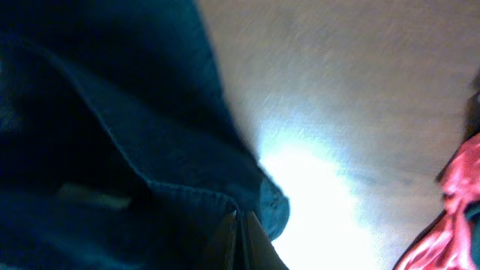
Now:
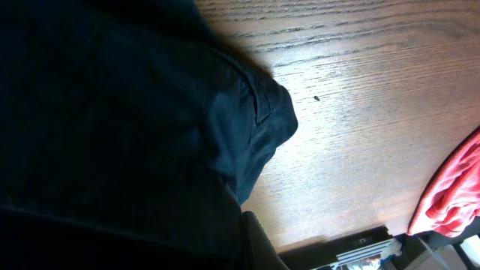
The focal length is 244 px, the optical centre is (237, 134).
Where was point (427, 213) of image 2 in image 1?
out of view
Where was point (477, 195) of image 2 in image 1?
out of view
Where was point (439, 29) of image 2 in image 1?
[361, 176]
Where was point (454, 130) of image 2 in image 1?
[391, 246]
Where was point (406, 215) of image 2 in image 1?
out of view
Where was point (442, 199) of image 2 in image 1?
out of view
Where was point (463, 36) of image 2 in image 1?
[377, 182]
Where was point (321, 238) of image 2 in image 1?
out of view
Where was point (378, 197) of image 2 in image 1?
out of view
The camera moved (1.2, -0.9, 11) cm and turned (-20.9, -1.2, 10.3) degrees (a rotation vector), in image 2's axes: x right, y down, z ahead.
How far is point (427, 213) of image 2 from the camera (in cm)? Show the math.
Same point in image 1: out of view, so can't triangulate
Depth ≈ 37.5 cm
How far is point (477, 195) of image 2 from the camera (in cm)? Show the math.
Same point in image 1: out of view, so can't triangulate
Depth ≈ 36.0 cm
